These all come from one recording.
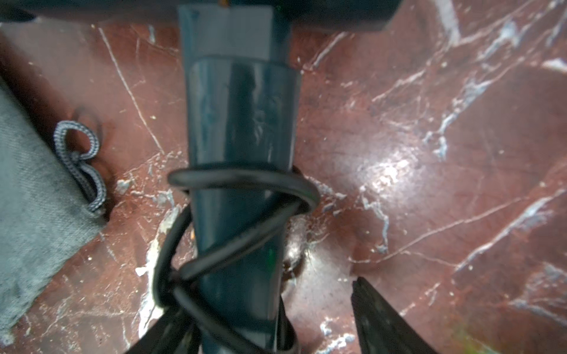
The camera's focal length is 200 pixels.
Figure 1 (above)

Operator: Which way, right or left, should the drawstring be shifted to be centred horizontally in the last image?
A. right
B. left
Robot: A
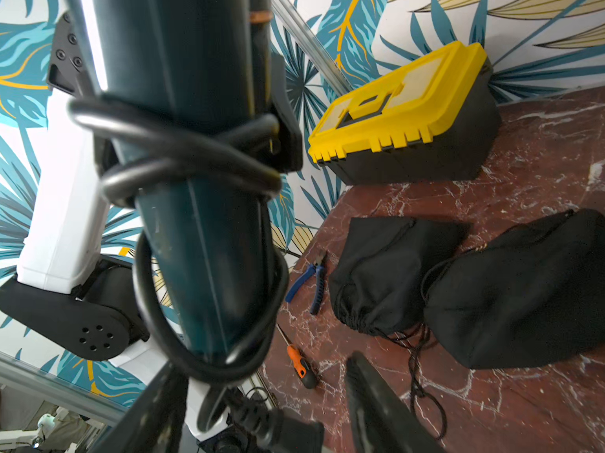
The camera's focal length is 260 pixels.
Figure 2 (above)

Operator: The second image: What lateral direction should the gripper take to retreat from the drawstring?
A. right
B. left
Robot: B
